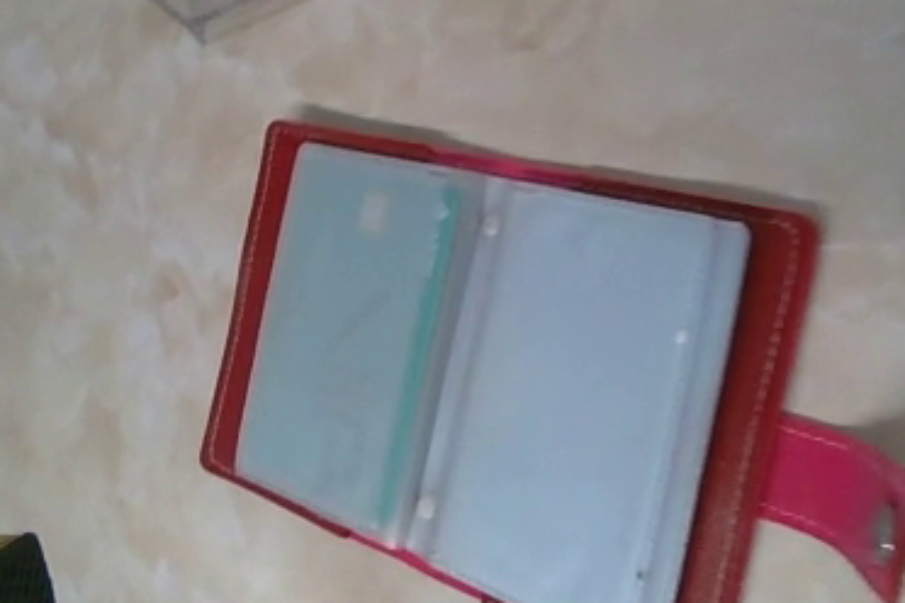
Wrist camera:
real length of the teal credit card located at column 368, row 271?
94 millimetres
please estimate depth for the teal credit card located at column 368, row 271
250 millimetres
